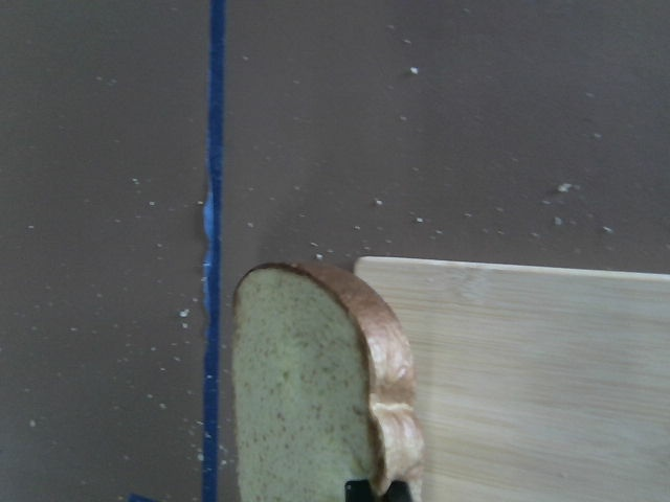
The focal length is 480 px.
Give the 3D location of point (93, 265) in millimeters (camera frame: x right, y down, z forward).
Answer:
(-154, 10, 307)

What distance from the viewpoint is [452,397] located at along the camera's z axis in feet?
0.694

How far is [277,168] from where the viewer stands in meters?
0.256

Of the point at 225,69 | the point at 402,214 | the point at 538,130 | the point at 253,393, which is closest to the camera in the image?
the point at 253,393

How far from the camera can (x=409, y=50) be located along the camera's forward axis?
0.228 metres

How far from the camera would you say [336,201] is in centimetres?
24.5

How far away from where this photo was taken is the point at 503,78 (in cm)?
21.4

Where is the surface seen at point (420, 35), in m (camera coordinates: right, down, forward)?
(0.039, -0.100, 0.226)

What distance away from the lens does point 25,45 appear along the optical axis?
0.320 meters

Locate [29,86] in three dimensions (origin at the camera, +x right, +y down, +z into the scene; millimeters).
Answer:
(-203, -108, 320)

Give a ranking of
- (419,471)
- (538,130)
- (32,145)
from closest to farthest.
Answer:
(419,471)
(538,130)
(32,145)

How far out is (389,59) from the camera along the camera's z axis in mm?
232

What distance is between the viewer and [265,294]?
0.589 ft

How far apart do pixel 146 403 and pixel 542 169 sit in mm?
259

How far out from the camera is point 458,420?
0.211m

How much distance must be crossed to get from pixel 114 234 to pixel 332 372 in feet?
0.678

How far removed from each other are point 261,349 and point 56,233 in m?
0.213

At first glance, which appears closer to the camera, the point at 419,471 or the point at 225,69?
the point at 419,471

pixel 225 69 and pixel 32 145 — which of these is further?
pixel 32 145

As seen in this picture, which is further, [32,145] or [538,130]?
[32,145]

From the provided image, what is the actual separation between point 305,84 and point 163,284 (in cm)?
14.2

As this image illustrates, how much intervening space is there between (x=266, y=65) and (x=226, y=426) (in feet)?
0.659

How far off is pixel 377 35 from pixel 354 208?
8.4 centimetres
